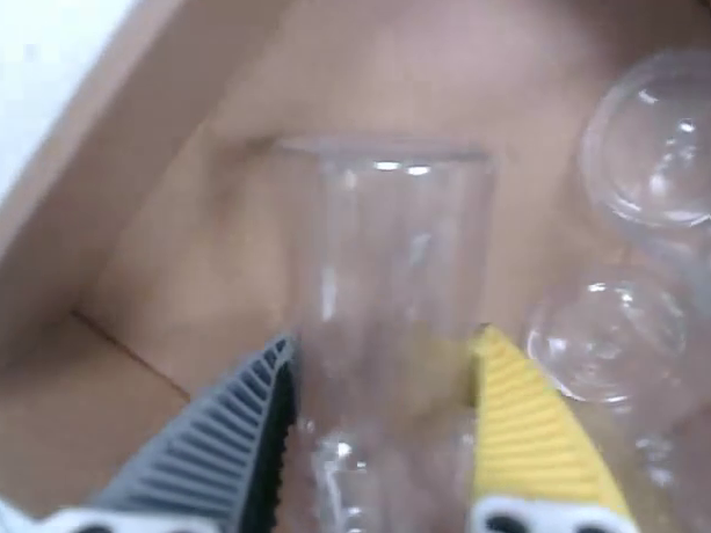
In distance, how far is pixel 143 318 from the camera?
152mm

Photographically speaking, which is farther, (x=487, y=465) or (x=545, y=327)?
(x=545, y=327)

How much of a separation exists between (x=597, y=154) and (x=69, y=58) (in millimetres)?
128

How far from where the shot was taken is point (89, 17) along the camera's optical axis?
11.9cm

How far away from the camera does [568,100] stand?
4.97 inches

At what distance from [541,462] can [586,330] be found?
6.2cm

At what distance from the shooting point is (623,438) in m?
0.144

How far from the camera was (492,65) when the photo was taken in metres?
0.125

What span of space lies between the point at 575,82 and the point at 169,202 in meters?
0.107

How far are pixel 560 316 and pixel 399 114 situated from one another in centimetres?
6.8

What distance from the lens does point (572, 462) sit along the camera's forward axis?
0.087m

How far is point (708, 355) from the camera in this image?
0.445ft

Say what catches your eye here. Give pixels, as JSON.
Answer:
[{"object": "clear bottle", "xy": [386, 232]}, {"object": "cardboard box", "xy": [160, 220]}]

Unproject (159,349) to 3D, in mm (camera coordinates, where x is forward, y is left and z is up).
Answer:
(155, 58, -24)

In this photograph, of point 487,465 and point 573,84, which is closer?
point 487,465

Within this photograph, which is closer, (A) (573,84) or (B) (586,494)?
(B) (586,494)

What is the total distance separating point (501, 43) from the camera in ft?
0.406

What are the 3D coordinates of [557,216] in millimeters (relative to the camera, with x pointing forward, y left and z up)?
(135, -52, 13)
